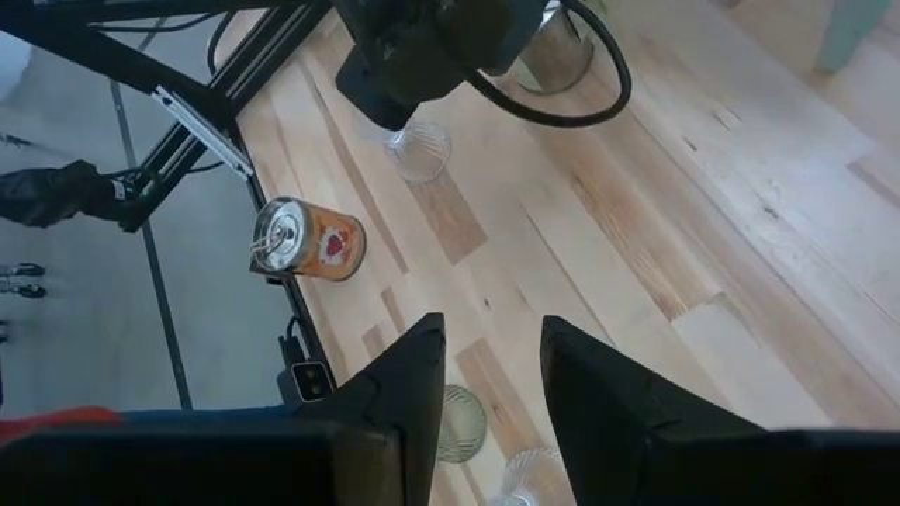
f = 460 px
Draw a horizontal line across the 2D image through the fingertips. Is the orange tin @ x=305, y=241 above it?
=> Yes
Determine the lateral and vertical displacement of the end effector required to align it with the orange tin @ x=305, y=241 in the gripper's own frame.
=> Left 153 mm / down 86 mm
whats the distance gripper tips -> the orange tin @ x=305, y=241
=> Roughly 367 mm
